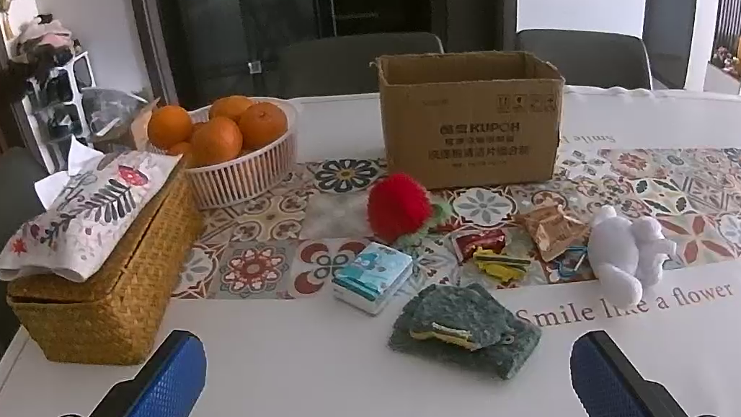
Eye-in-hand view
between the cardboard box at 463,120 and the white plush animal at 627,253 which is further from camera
the cardboard box
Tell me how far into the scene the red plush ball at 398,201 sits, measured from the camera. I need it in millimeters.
482 mm
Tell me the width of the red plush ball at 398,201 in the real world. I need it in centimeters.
7.3 cm
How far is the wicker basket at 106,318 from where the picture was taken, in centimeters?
34.1 cm
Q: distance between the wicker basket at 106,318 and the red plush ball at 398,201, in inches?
12.8 in
